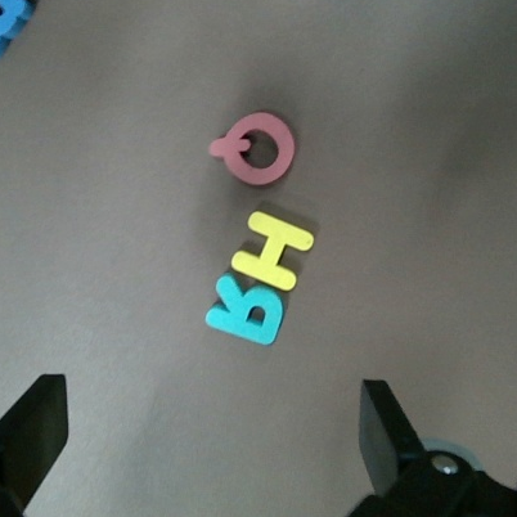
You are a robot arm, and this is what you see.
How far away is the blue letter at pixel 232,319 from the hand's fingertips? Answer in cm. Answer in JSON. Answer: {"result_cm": 7.3}
